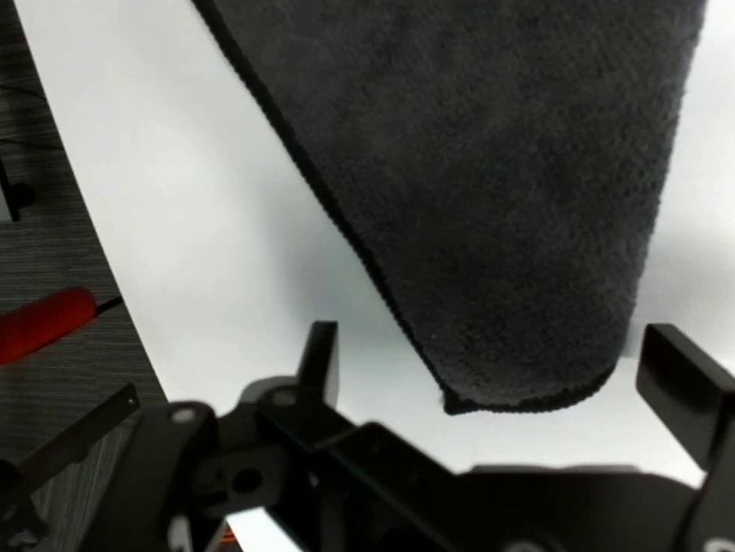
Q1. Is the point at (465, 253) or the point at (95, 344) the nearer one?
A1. the point at (465, 253)

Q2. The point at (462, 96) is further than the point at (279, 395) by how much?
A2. 4.7 centimetres

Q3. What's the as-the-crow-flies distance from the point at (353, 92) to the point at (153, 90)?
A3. 7.2 centimetres

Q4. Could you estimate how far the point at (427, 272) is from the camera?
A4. 18.0 centimetres

